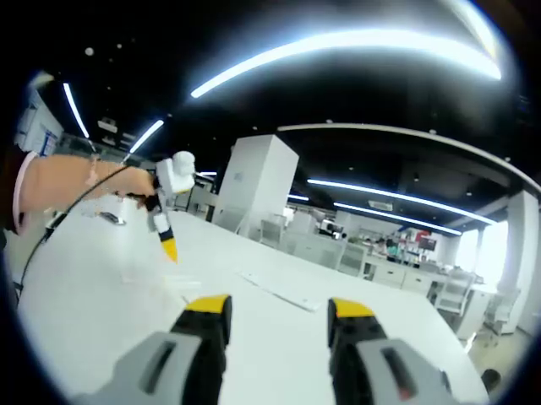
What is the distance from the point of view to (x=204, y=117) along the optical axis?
320.1 cm

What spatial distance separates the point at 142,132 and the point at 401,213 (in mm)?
8670

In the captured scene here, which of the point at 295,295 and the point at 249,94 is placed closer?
the point at 295,295

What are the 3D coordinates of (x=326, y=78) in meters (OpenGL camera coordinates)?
(0.619, 1.778, -1.682)

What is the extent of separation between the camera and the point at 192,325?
0.065 meters

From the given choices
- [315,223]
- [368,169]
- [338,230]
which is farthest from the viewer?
[338,230]

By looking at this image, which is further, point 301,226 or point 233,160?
point 233,160

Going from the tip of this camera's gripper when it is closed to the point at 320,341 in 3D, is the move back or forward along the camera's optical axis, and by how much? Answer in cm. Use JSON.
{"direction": "forward", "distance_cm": 12.9}

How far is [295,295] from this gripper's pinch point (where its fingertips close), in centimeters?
37.5

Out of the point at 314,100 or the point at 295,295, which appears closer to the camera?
the point at 295,295

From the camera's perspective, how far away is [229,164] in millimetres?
3822

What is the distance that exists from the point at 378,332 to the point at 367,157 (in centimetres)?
377.4

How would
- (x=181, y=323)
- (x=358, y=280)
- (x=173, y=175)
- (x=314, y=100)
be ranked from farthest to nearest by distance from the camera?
(x=314, y=100), (x=358, y=280), (x=173, y=175), (x=181, y=323)

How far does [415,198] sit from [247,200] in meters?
4.338

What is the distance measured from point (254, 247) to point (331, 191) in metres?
4.401

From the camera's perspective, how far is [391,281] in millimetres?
1782

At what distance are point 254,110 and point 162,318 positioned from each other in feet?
10.878

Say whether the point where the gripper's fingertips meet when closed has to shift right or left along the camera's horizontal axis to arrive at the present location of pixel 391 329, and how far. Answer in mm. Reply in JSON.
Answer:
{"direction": "right", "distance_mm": 272}

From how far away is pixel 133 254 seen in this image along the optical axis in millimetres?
356

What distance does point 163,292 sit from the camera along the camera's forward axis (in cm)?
26.8

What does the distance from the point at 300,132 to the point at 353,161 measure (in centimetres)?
132.7

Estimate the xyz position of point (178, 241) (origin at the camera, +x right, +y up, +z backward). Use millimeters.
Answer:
(-415, -102, -657)

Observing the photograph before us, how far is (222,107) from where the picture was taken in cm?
279.2

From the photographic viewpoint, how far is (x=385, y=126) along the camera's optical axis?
2.031 metres

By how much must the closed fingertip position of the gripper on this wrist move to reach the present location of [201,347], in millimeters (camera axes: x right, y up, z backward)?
(-42, 3, 76)

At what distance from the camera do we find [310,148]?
3.603m

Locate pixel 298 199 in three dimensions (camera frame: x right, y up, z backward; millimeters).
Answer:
(653, 559, -5534)
